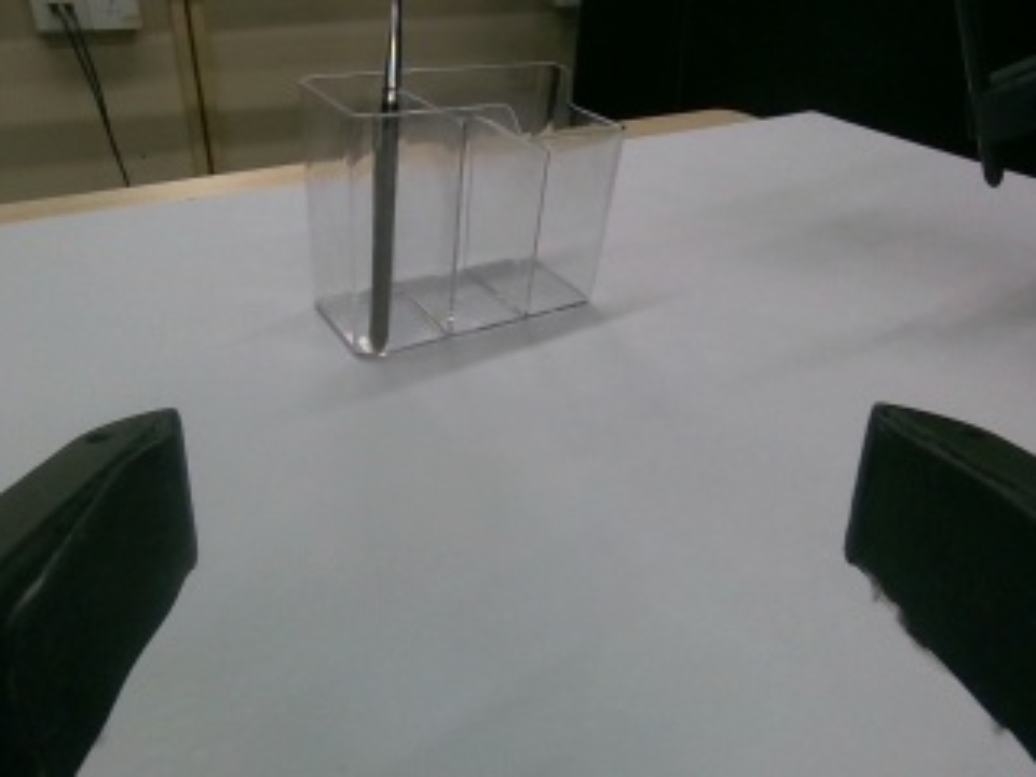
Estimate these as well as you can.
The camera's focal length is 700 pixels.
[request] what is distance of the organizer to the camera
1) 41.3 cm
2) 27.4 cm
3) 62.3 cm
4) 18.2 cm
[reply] 2)
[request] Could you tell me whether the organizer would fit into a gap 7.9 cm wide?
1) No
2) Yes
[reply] 1)
